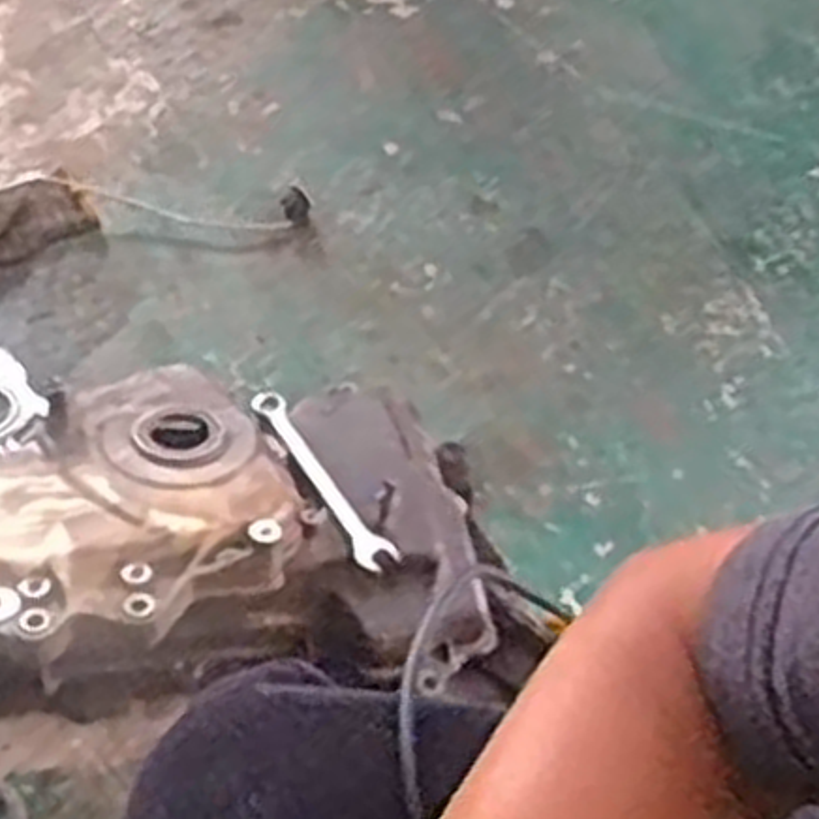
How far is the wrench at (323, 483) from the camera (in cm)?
90.2
